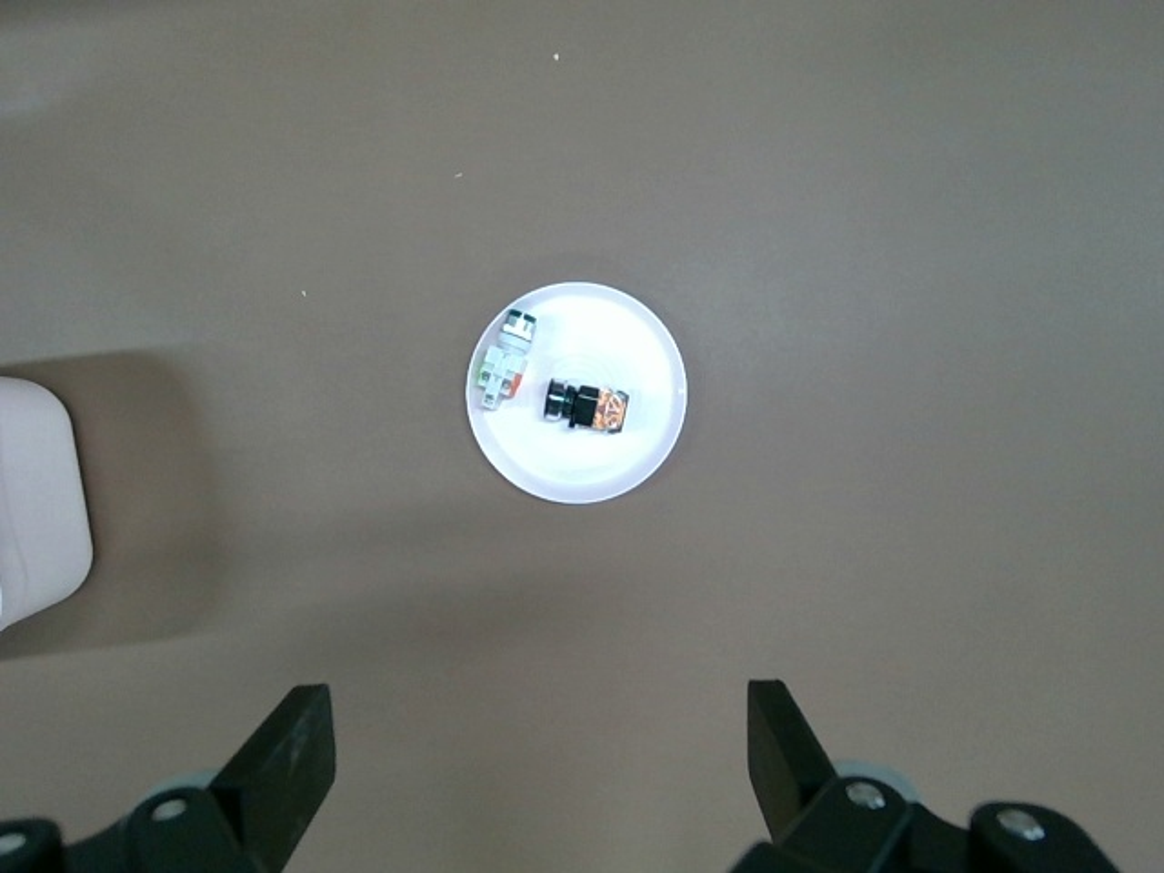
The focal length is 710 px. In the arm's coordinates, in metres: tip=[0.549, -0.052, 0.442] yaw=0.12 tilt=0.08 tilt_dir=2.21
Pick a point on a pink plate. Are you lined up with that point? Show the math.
Pink plate: pixel (582, 470)
Spot straight below the gripper: (589, 485)
Error right in the picture ≈ -0.006 m
Error up in the picture ≈ 0.013 m
Picture right, in the arm's axes = (cos(yaw), sin(yaw)) = (cos(0.12), sin(0.12)) = (0.993, 0.120)
Picture up, in the arm's axes = (-sin(yaw), cos(yaw)) = (-0.120, 0.993)
Move = error right × picture right + error up × picture up = -0.006 × (0.993, 0.120) + 0.013 × (-0.120, 0.993) = (-0.008, 0.012) m
Target = tip + move = (0.549, -0.052) + (-0.008, 0.012) = (0.541, -0.040) m
Length of the move = √((-0.008)² + 0.012²) = 0.014 m
Lined up (within 0.02 m)? 0.014 < 0.02, so yes
